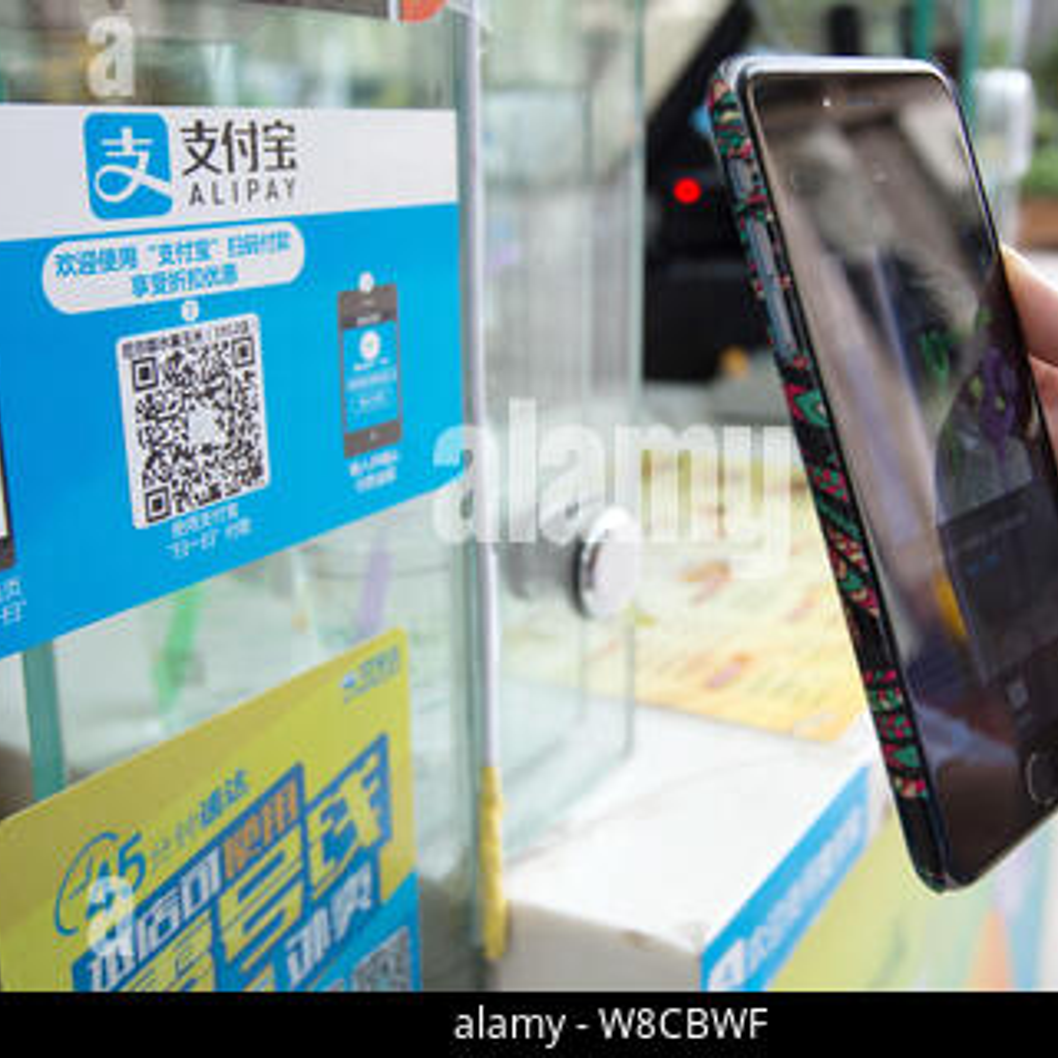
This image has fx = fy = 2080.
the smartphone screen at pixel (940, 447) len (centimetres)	13
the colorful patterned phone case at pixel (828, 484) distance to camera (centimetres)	33
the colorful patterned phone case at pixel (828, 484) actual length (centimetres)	13
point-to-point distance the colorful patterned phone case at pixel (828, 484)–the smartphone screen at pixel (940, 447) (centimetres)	4
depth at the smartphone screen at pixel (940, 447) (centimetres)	36
